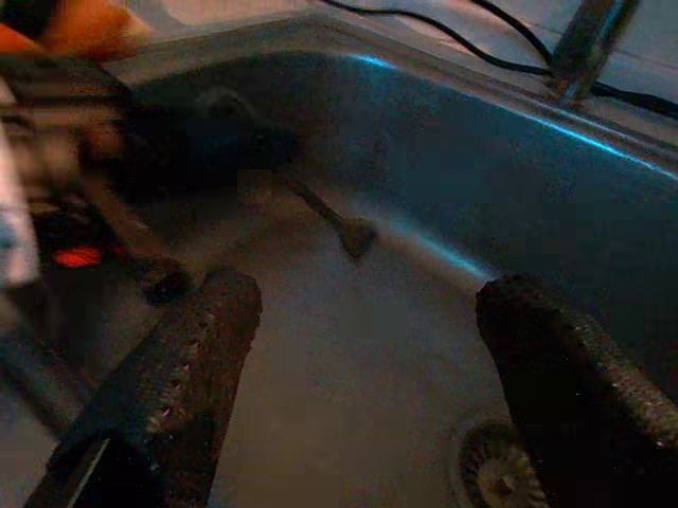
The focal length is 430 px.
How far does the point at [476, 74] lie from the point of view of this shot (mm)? 367 mm from the camera.
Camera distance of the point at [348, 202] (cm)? Estimated at 44.6 cm.
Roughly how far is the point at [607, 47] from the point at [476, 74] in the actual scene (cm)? Estimated: 9.7 cm.
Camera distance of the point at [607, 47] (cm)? 31.7 cm.
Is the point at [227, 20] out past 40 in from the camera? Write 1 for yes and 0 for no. 0
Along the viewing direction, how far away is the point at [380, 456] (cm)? 31.2 cm from the camera.
